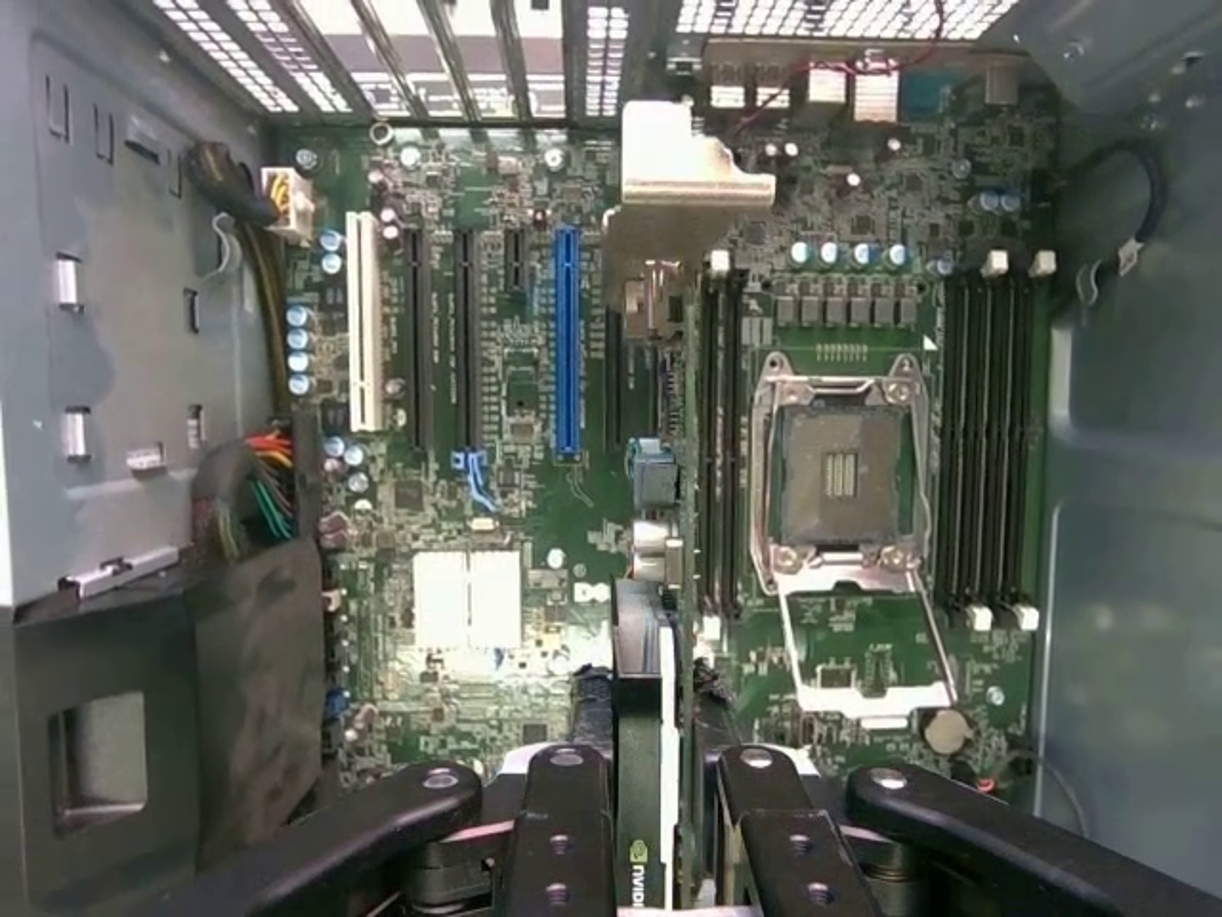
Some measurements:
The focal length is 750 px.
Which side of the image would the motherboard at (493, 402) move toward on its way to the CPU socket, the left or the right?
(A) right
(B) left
(A)
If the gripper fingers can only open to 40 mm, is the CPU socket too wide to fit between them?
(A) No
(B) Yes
(B)
